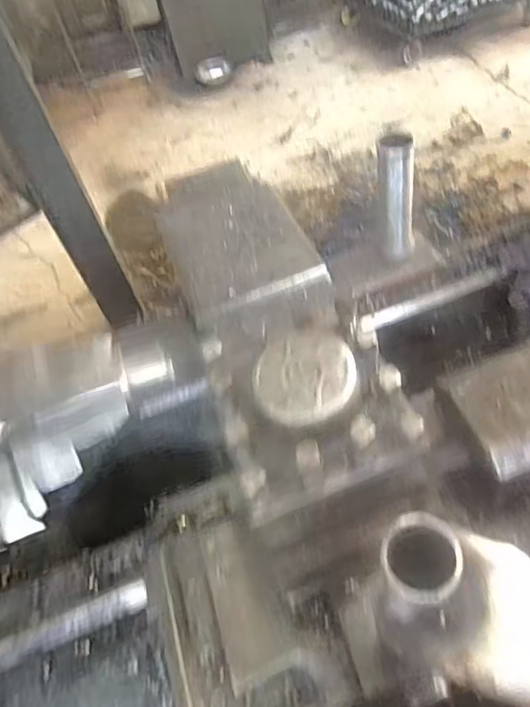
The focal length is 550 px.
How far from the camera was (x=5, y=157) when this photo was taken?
90.8cm

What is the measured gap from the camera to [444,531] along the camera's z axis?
374 millimetres

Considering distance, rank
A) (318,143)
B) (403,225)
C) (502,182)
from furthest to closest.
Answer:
(318,143) > (502,182) > (403,225)

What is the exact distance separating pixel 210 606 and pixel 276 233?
0.456 m

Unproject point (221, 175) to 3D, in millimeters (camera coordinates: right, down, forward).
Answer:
(-70, -288, 869)

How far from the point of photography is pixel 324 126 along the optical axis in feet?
7.748

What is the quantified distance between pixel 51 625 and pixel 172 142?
2.220 m

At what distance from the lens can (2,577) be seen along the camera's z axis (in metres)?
0.715

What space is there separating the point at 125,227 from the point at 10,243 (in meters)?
0.459

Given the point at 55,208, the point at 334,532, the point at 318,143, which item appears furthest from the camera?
the point at 318,143

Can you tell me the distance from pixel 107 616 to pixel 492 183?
1.946 metres

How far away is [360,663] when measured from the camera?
507mm

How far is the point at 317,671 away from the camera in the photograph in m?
0.525

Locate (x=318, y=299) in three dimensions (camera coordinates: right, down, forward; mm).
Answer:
(71, -73, 721)

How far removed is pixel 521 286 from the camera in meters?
0.740

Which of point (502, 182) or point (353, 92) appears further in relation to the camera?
point (353, 92)

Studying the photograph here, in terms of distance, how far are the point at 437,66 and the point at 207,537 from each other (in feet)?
8.395

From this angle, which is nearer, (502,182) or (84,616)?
(84,616)

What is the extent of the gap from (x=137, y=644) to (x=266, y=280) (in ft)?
1.411

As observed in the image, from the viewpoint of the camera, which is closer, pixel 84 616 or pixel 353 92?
pixel 84 616

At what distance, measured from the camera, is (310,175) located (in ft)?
7.235

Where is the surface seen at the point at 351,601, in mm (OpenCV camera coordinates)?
(81, 221, 526)

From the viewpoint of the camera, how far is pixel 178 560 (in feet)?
1.981
